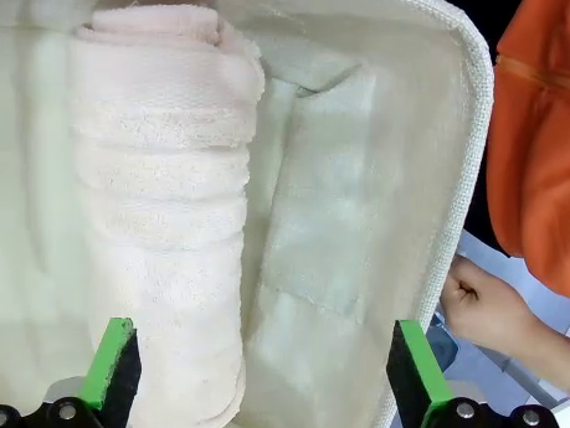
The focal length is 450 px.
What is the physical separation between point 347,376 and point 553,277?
0.294 metres

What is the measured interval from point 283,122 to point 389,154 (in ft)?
0.223

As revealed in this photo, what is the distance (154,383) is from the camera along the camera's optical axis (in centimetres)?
19.4

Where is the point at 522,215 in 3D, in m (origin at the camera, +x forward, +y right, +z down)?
(0.400, 0.232, 0.001)

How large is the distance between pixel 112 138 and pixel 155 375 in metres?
0.111

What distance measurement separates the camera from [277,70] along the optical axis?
0.216m

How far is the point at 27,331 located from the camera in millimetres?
227

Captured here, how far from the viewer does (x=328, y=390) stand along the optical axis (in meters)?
0.222

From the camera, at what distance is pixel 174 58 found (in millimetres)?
138

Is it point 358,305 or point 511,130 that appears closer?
point 358,305

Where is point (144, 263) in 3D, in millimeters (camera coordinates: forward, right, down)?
(165, -53, 19)

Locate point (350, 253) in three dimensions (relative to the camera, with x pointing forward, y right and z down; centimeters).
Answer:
(21.8, 3.2, 1.9)

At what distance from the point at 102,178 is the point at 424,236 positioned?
0.416 feet

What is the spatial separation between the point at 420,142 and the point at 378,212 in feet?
0.129

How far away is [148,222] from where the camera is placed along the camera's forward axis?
6.21 inches

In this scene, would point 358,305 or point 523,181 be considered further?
point 523,181

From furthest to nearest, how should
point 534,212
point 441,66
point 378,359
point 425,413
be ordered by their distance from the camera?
point 534,212
point 378,359
point 441,66
point 425,413

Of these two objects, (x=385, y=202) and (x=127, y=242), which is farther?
(x=385, y=202)

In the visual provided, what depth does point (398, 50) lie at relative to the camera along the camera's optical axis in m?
0.172

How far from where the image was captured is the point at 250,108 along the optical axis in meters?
0.165

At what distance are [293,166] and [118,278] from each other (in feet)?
0.384

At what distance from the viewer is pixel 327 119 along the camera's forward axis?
22.5 cm

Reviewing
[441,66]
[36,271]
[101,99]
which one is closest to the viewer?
[101,99]
